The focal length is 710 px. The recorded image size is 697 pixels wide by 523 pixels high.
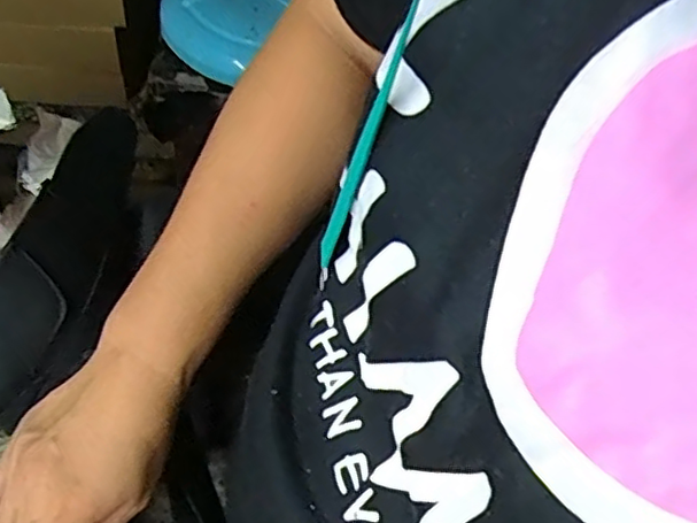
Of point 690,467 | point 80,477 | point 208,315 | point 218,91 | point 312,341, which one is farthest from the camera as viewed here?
point 218,91

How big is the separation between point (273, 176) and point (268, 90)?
4.4 cm

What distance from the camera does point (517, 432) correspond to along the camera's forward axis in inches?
7.43

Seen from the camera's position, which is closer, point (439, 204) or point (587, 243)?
point (587, 243)

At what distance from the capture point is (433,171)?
0.215m

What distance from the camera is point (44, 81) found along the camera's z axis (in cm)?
104.0

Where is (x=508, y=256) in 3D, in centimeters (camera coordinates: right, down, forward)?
(4.1, -0.1, 20.0)

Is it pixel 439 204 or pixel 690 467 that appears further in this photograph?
pixel 439 204

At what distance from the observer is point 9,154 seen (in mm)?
521

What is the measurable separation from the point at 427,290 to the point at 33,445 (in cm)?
22.3

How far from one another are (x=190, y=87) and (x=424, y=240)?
65.9 centimetres

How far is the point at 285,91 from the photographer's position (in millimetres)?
356

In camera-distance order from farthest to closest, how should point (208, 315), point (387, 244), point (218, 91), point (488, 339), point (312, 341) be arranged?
point (218, 91) > point (208, 315) > point (312, 341) > point (387, 244) > point (488, 339)

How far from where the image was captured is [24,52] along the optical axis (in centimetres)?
97.7

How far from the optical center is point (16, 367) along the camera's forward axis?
0.378m

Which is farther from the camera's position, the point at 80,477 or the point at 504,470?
the point at 80,477

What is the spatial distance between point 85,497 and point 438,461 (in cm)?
18.8

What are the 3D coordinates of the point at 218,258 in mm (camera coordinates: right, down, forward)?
(-66, -2, 351)

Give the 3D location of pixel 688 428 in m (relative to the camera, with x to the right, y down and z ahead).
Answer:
(0.067, 0.034, 0.158)

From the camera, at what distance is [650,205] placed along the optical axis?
170 millimetres

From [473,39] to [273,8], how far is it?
2.257ft

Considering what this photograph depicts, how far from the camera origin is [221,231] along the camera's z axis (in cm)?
35.2

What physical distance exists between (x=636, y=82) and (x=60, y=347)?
33.2 centimetres
